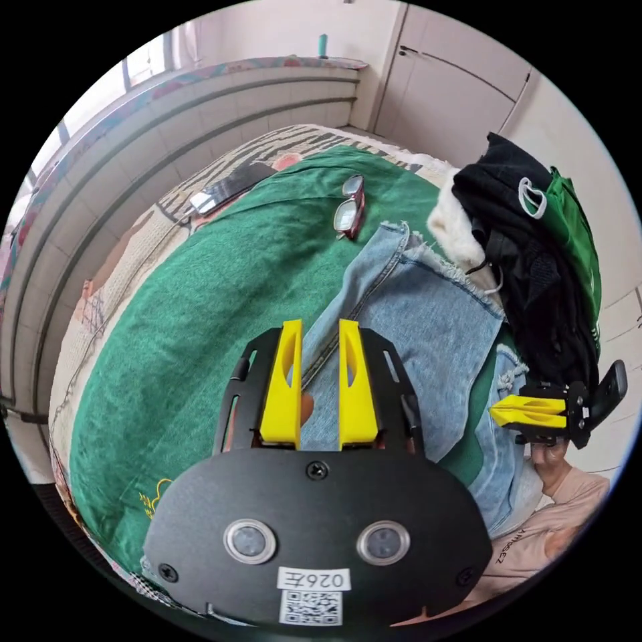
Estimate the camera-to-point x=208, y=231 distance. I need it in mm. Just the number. 229
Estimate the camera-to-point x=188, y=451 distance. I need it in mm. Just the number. 162
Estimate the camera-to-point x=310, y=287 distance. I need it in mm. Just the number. 235
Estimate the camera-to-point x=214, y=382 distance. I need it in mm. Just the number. 190
